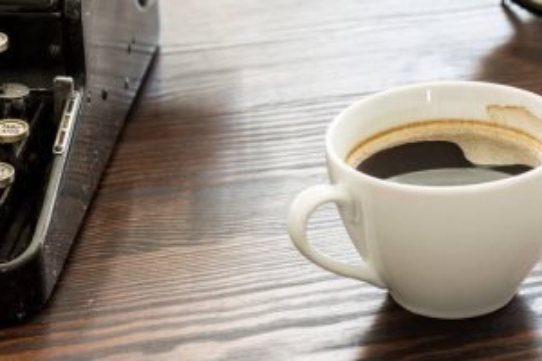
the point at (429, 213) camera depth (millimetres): 822
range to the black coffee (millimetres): 885
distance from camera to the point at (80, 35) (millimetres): 995
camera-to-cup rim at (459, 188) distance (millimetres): 812
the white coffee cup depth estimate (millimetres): 823
